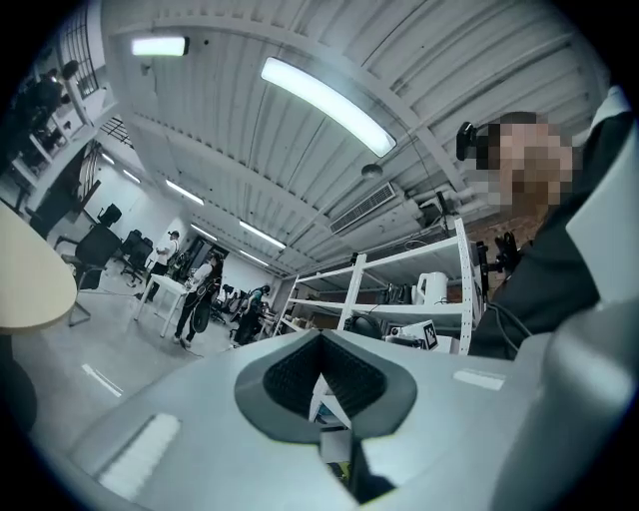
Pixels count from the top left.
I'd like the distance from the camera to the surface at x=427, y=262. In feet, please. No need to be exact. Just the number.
3
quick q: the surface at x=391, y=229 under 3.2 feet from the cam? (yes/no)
no
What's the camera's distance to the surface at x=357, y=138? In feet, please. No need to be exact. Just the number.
3
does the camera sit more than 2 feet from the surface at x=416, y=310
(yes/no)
yes
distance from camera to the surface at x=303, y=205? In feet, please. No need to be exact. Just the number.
8
